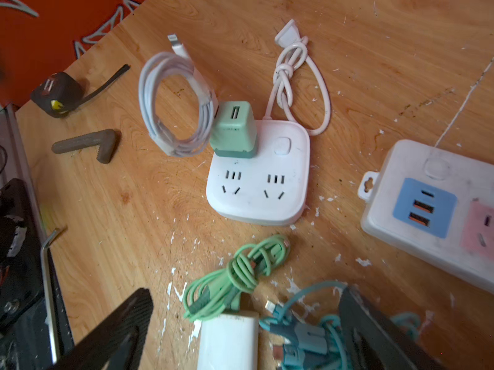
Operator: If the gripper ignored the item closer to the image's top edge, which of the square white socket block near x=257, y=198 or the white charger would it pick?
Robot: The white charger
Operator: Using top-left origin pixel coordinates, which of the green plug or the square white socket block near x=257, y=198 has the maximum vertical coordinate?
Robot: The square white socket block
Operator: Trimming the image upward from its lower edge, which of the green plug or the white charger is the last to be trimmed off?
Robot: The green plug
